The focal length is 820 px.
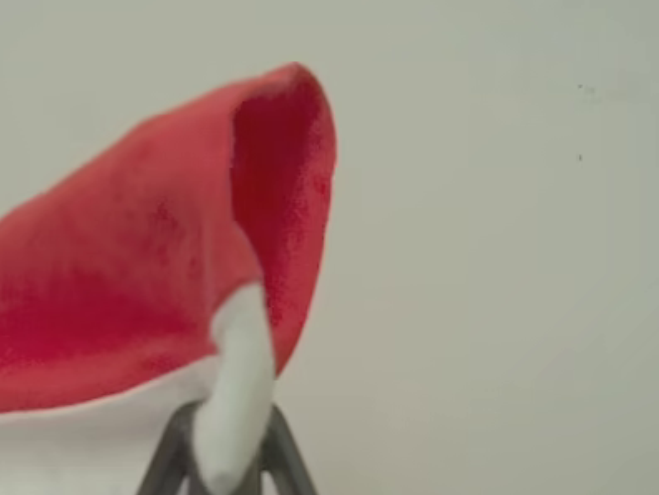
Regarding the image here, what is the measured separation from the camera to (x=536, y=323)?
0.271 meters

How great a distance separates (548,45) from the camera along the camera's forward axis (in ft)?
0.940

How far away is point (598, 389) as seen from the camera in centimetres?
26.4

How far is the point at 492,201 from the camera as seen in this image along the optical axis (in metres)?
0.281

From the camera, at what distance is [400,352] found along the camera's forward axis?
27.0 cm

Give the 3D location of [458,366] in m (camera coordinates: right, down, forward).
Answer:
(0.042, 0.039, 0.268)

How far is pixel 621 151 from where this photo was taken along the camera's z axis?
282 millimetres

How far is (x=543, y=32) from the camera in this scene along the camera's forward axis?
0.943 feet

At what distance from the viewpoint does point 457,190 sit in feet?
0.925

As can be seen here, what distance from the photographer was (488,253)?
0.277 metres
